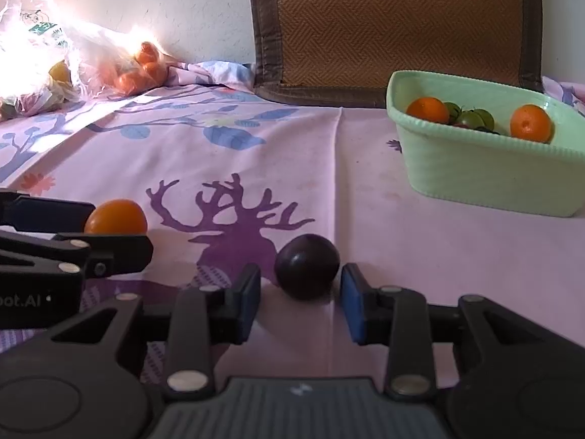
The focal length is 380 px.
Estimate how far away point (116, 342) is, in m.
0.06
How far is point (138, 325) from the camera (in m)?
0.08
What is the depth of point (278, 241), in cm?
19.4
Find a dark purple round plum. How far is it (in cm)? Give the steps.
Pixel: (307, 272)
Edge pixels: (293, 298), (318, 235)
Apparent size = √((318 − 293)² + (298 − 235)²) = 68 px
Physical size ≈ 2.9 cm
Depth = focal length × physical size / apparent size = 380 × 2.9 / 68 = 16.2 cm
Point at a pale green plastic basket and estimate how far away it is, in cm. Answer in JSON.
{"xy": [500, 178], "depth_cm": 20.4}
